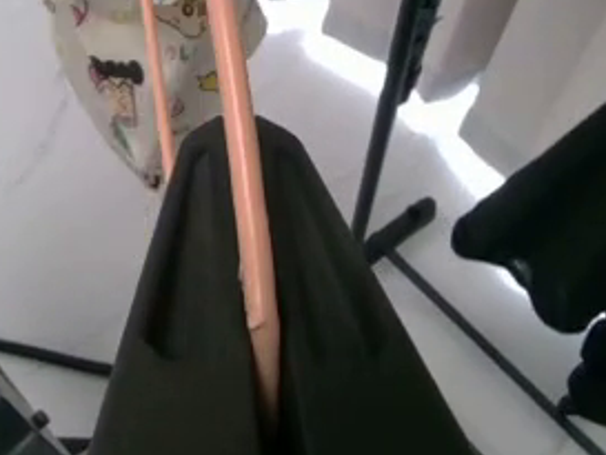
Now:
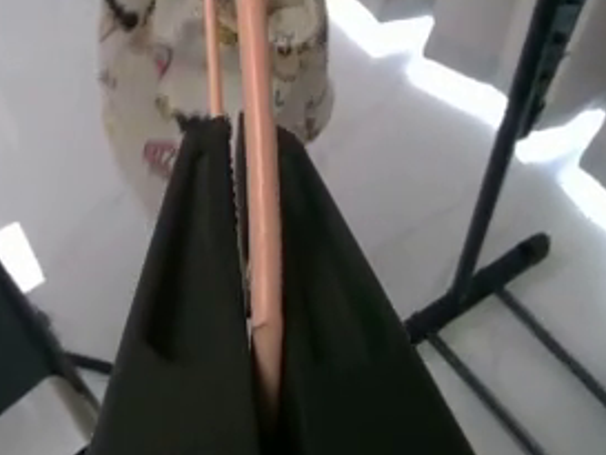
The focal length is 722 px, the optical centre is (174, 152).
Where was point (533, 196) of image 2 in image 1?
[420, 164]
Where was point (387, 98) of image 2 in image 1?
[284, 72]
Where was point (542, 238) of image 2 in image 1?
[429, 202]
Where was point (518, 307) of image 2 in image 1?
[408, 268]
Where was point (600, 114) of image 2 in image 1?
[475, 86]
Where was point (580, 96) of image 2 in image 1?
[457, 71]
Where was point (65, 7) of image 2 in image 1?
out of view
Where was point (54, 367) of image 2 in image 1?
out of view
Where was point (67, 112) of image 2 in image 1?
out of view
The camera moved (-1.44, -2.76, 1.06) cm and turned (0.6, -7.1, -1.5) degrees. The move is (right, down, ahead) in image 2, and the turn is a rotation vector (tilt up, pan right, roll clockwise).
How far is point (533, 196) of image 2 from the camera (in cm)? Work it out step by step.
Same point in image 1: (420, 164)
Lens distortion: small
With the camera's turn undone = (420, 164) rotated by (-0.6, 7.1, 1.5) degrees = (524, 180)
Shift in y = 180 - 196 = -16 px
Pixels from centre = 180 - 152 = 28 px
Depth = (focal length * move down - pixels from centre * move ahead) / shift = (722 * (-2.76) - 28 * 1.06) / (-16) = (-1992.72 - 29.68) / (-16) = -2022.4 / (-16) = 126.4 cm
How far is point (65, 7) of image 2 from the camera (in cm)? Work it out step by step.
Same point in image 1: out of view, so can't triangulate
Depth by eye ~ 164.6 cm
